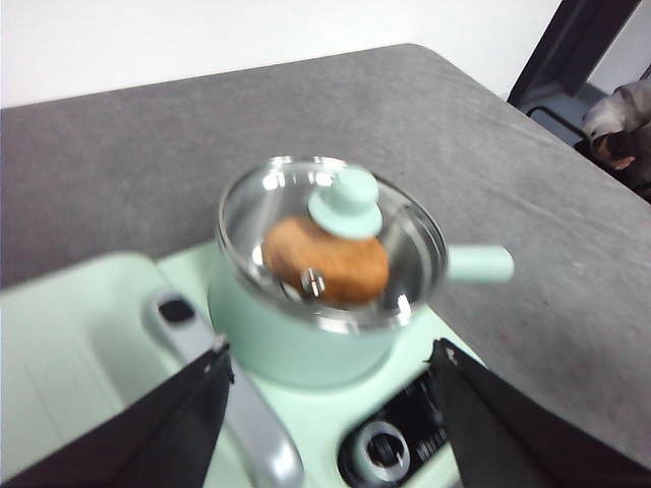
Tell me whether the steamer near (305, 325) is left or right of the end effector. Left.
how far the orange-brown potato near (328, 260) from gripper fingers
In cm, please. 18.1 centimetres.
How much reach is still needed along the approach axis to get level with the steamer near (305, 325)? In cm, please. 12.7 centimetres.
